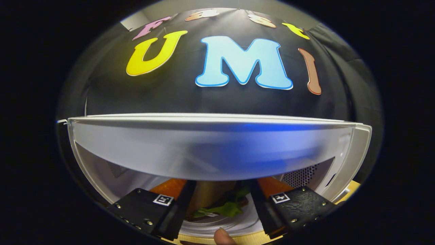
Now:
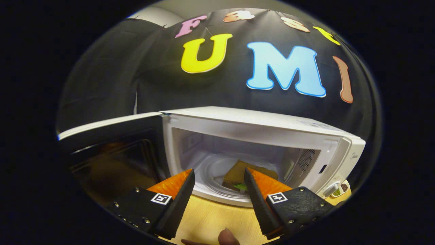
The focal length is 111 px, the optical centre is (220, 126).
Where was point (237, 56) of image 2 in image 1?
[188, 52]
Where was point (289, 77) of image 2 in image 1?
[247, 70]
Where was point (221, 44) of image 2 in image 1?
[172, 41]
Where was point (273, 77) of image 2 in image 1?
[228, 71]
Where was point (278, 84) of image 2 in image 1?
[235, 78]
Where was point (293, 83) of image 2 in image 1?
[252, 76]
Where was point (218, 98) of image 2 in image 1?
[161, 102]
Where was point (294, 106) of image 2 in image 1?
[256, 102]
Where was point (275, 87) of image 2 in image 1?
[231, 82]
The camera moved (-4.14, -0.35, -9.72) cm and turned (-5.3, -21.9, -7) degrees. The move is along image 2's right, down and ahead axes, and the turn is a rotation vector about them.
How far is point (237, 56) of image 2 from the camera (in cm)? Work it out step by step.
In image 1: (188, 52)
Lens distortion: too large to triangulate
Depth ≈ 40.9 cm
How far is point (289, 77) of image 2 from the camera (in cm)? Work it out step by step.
In image 1: (247, 70)
Lens distortion: too large to triangulate
Depth ≈ 34.6 cm
